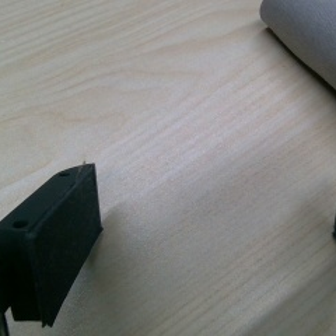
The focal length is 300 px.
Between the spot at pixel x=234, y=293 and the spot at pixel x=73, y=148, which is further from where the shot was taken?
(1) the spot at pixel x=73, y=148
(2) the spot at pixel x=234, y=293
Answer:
(1)
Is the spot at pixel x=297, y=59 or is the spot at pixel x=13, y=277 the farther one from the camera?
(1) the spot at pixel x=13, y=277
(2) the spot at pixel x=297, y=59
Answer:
(2)
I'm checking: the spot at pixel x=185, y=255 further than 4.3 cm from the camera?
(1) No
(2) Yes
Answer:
(2)
